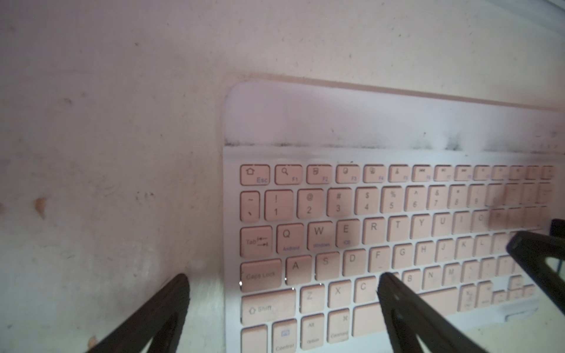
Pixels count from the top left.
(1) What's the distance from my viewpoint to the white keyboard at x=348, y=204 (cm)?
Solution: ~11.4 cm
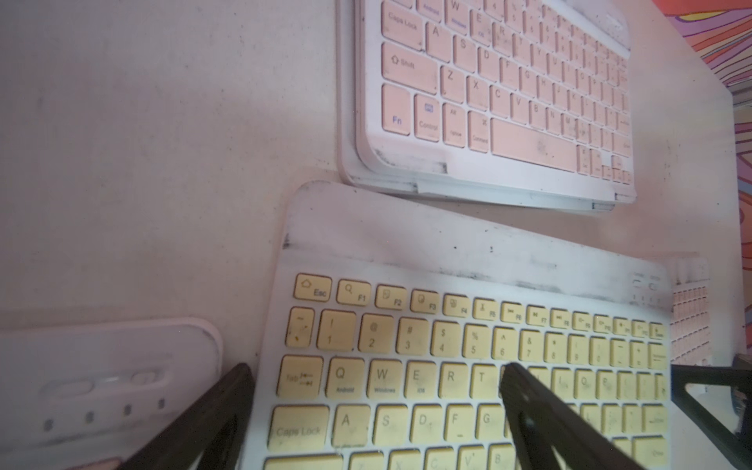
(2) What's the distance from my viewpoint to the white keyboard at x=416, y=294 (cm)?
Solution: ~11.6 cm
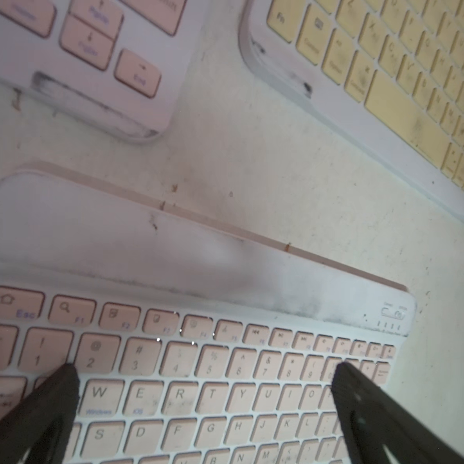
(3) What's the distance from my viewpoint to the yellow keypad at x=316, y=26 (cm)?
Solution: ~11.4 cm
